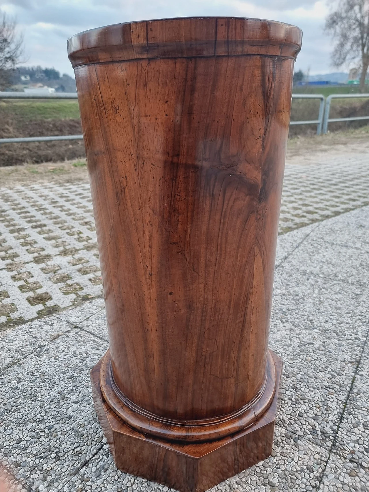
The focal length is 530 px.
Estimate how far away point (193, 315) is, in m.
1.007
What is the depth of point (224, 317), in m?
1.022
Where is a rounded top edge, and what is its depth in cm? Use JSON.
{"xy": [185, 40], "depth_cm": 87.5}
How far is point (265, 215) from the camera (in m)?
1.001
